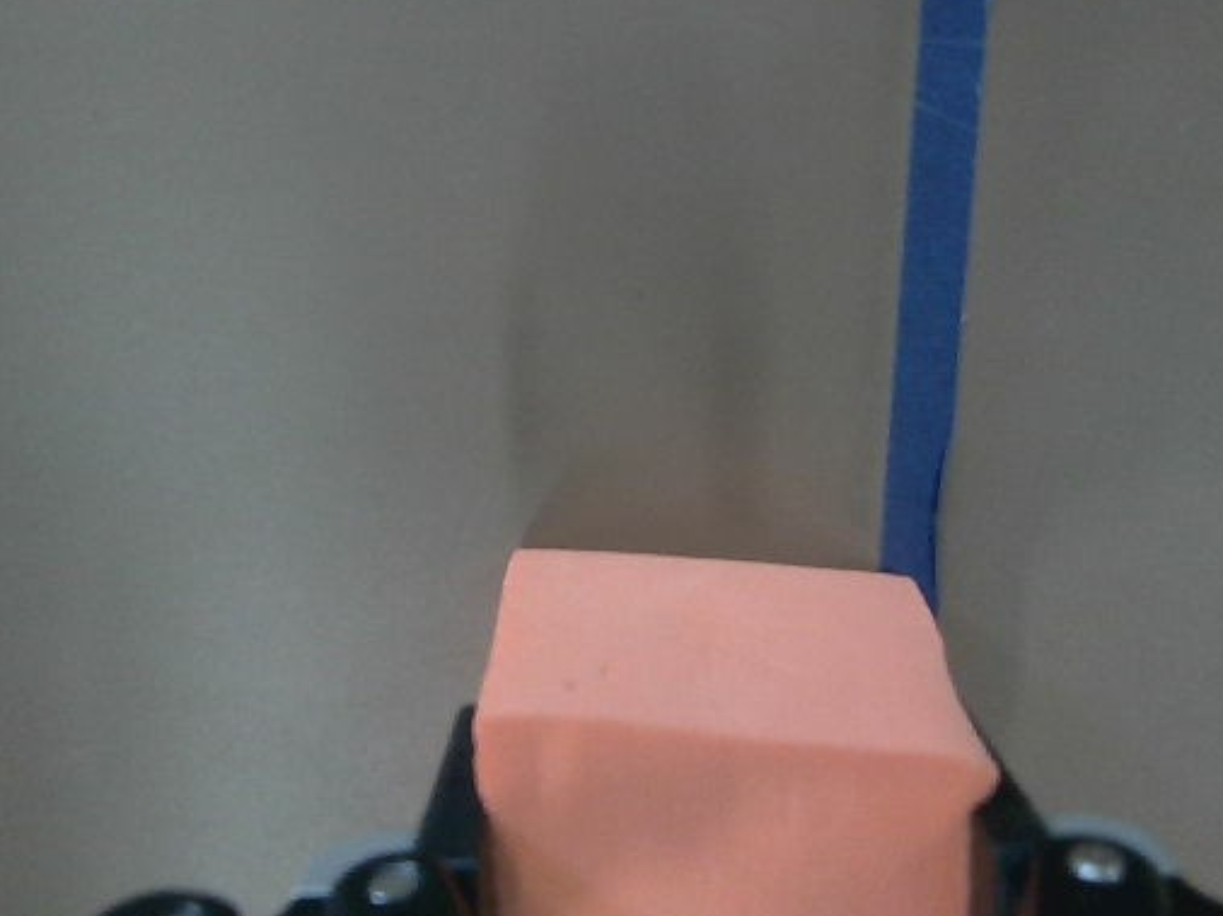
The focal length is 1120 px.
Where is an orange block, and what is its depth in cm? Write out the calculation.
Pixel: (723, 745)
Opposite edges: (477, 741), (977, 741)
Span in the image = 977 - 477 = 500 px
Actual span ~ 5.7 cm
Distance = focal length * actual span / span in the image = 1120 * 5.7 / 500 = 12.8 cm
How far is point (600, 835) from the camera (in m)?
0.126
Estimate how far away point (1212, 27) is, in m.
0.165
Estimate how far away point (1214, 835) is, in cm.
18.4
